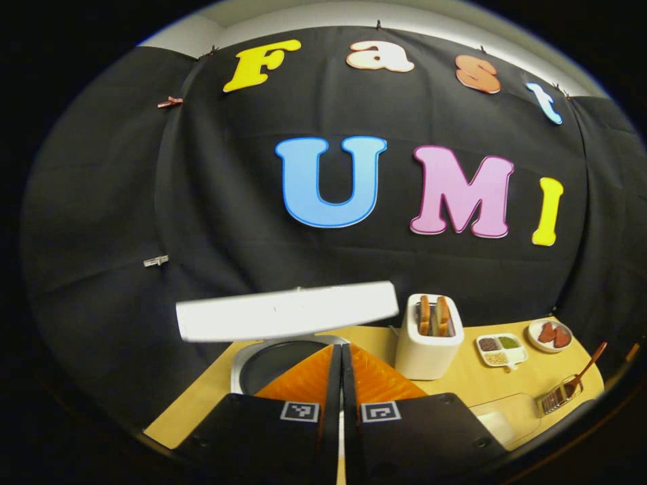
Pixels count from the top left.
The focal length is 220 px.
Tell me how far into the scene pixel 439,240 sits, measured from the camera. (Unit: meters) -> 0.601m
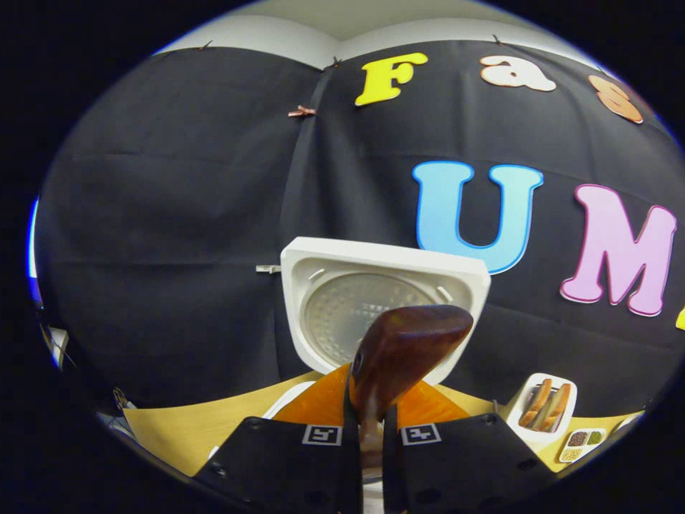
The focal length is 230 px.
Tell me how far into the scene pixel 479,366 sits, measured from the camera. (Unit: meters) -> 0.445m
